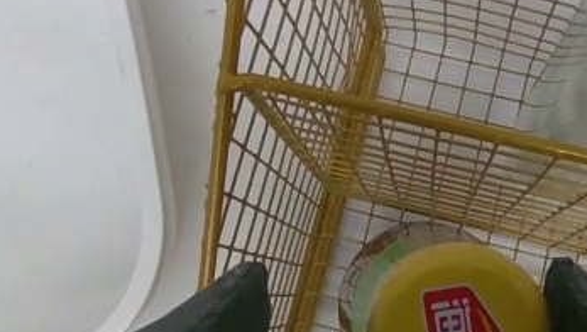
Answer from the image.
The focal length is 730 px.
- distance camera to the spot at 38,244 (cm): 38.3
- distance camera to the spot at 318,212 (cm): 33.8
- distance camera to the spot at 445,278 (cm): 12.3
